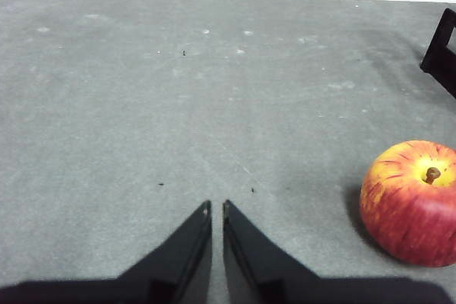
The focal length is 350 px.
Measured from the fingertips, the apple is 13.1cm away.
